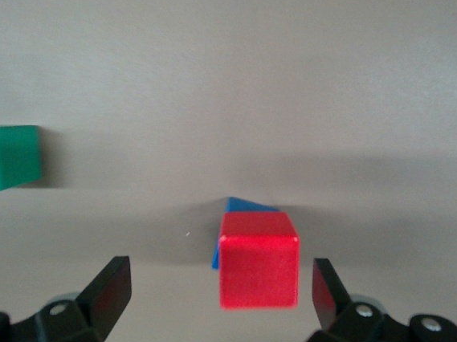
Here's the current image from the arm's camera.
> Grasp planning: width of the red block at 258,270?
(A) 4.8cm
(B) 9.2cm
(C) 2.5cm
(D) 1.3cm
A
> Checking: how far is the red block at 258,270 from the blue cube at 241,204?
(A) 9.5cm
(B) 17.6cm
A
> Please identify which of the blue cube at 241,204 and the red block at 258,270 is nearest the camera.
(A) the blue cube
(B) the red block
B
